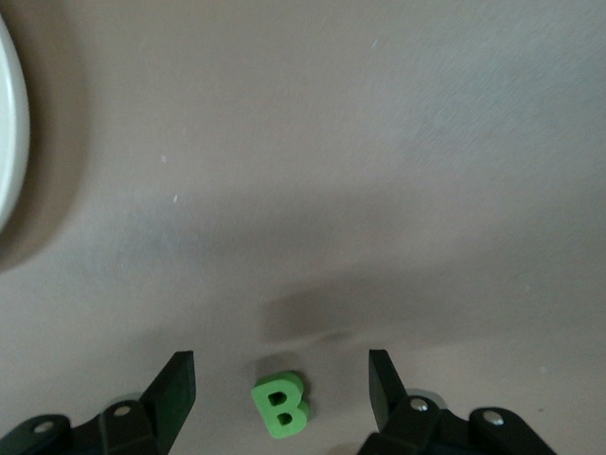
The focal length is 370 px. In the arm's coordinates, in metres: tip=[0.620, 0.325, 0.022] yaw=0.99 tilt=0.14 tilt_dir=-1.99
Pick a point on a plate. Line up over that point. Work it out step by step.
Plate: pixel (15, 163)
Going straight down, the gripper lands at: (290, 338)
Error right in the image ≈ -0.118 m
Error up in the image ≈ 0.091 m
Image right, in the arm's axes = (cos(yaw), sin(yaw)) = (cos(0.99), sin(0.99)) = (0.549, 0.836)
Image up, in the arm's axes = (-sin(yaw), cos(yaw)) = (-0.836, 0.549)
Move = error right · image right + error up · image up = -0.118 · (0.549, 0.836) + 0.091 · (-0.836, 0.549) = (-0.141, -0.049) m
New position = tip + move = (0.620, 0.325) + (-0.141, -0.049) = (0.479, 0.276) m
Length of the move = √((-0.141)² + (-0.049)²) = 0.149 m
Lined up before moving (within 0.02 m)? 0.149 ≥ 0.02, so no
